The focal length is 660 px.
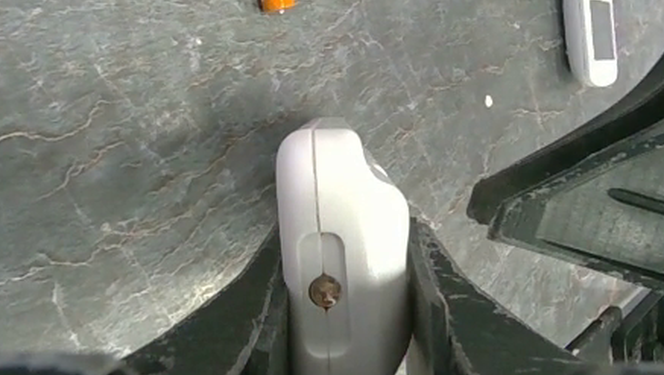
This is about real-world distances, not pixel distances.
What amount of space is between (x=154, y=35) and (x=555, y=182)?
124mm

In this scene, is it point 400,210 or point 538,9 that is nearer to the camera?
point 400,210

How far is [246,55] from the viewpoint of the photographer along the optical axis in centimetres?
20.9

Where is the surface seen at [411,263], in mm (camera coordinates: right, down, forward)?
(14, 13, 117)

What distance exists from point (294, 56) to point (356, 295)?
0.139 metres

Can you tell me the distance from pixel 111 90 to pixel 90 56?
0.010 meters

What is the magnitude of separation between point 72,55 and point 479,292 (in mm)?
120

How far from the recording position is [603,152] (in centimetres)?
19.3

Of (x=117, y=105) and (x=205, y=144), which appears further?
(x=205, y=144)

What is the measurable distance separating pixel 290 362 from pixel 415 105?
187 mm

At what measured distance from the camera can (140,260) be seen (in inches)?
7.14

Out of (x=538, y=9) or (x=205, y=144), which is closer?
(x=205, y=144)

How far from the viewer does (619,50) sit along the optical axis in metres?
0.467

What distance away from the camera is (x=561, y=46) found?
392mm

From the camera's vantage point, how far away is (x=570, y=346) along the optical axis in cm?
39.4

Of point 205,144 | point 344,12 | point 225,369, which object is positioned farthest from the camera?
point 344,12

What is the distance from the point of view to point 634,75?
0.495 meters

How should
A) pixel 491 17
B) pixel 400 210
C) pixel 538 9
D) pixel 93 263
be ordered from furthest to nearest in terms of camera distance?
pixel 538 9
pixel 491 17
pixel 93 263
pixel 400 210

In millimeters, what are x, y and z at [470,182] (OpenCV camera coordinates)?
(66, -2, 309)

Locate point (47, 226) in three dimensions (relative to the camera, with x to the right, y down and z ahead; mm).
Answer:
(-69, 9, 163)

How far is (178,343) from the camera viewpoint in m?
0.084

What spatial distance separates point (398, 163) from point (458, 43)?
0.249 ft

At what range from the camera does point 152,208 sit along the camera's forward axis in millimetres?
184
